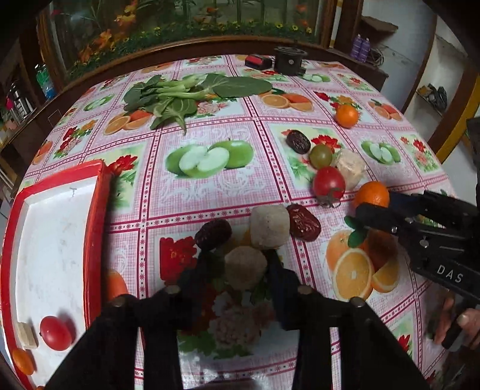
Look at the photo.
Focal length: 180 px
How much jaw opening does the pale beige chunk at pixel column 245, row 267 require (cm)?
It measures about 2.4 cm.
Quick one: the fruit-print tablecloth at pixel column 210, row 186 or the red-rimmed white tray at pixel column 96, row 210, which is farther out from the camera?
It's the fruit-print tablecloth.
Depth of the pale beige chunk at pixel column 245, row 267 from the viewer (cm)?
Roughly 10.2 cm.
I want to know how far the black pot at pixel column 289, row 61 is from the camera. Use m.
The black pot at pixel column 289, row 61 sits about 0.281 m away.
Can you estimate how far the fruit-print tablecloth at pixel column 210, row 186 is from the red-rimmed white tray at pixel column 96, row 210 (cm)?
About 9.9 cm.
